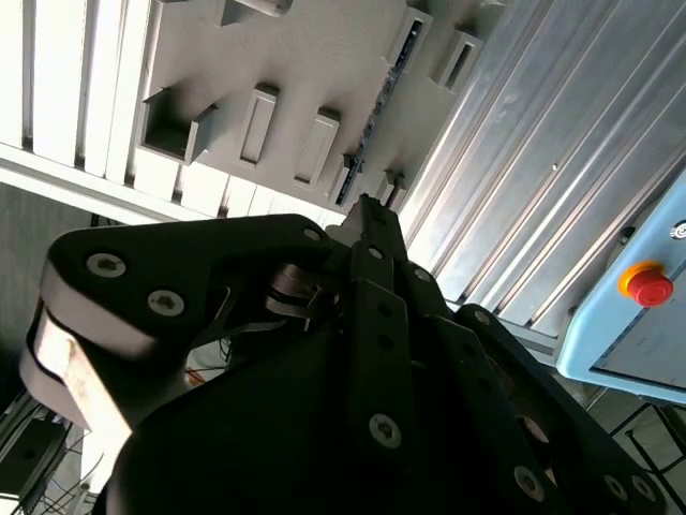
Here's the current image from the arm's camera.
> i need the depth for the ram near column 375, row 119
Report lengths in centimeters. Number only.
30.5
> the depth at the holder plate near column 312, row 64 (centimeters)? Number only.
29.3
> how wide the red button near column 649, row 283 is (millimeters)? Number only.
29
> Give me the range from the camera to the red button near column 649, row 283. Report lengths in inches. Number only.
12.9
